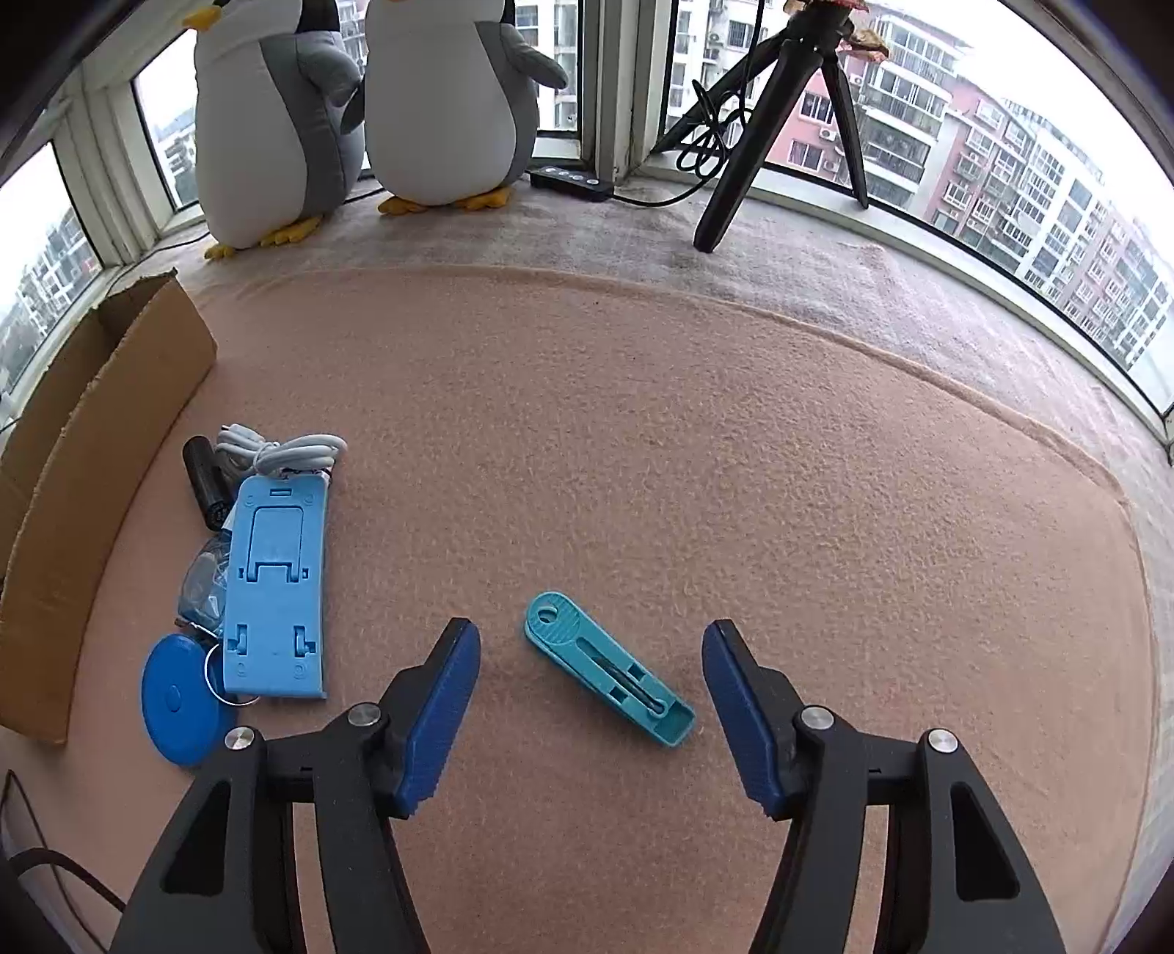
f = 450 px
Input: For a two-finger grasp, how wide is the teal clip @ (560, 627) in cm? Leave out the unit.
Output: 1.3
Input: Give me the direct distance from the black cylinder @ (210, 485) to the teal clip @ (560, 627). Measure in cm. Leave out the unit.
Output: 15.6
